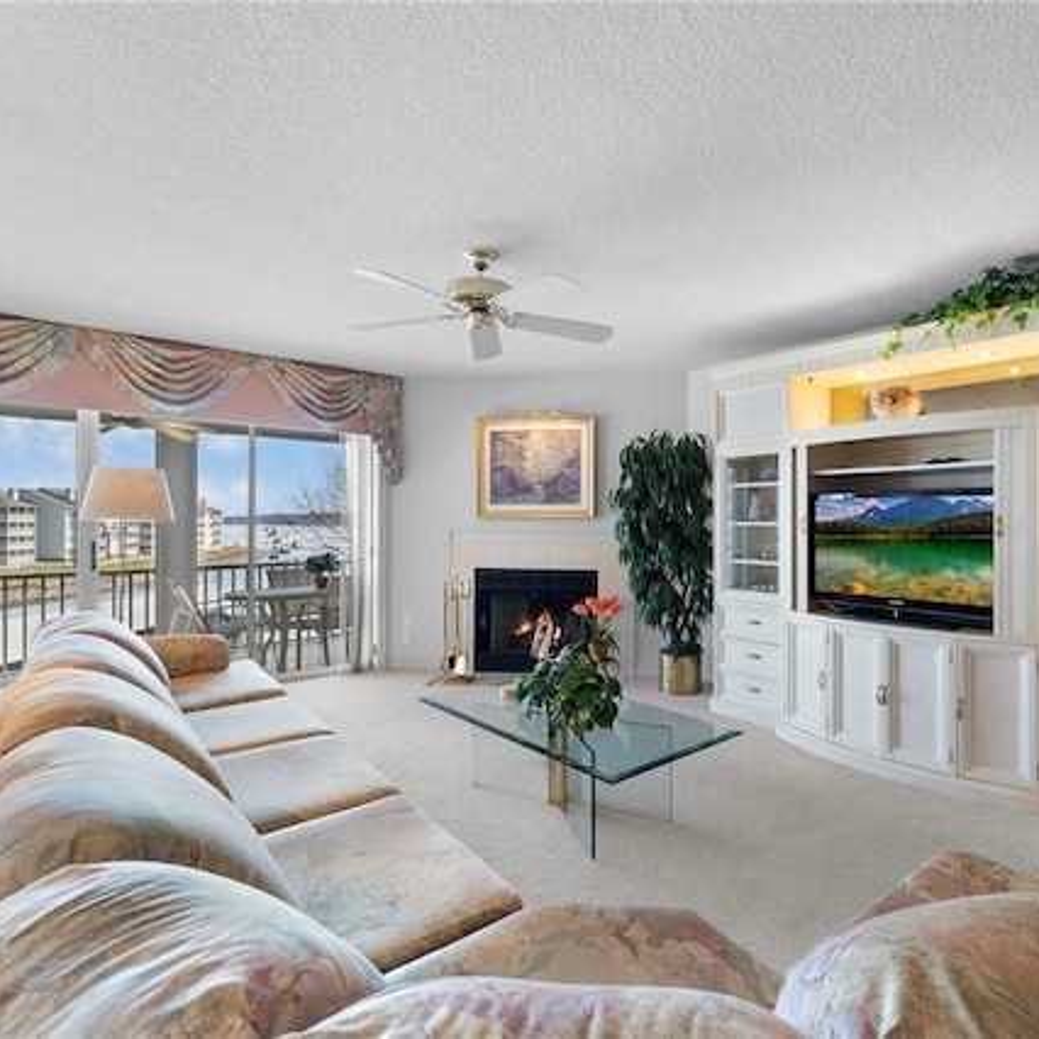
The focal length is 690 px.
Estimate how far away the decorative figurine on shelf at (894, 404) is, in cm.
362.9
